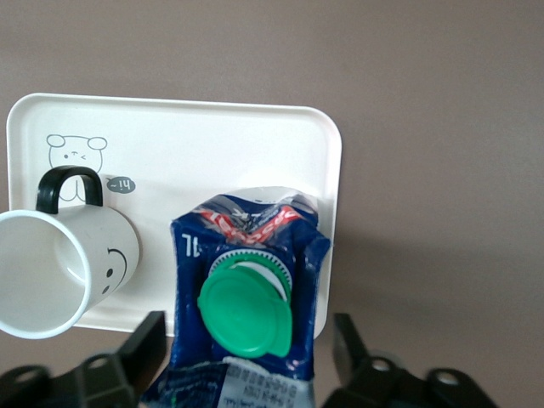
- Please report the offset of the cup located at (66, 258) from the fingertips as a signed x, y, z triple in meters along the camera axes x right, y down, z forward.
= -0.185, -0.009, 0.143
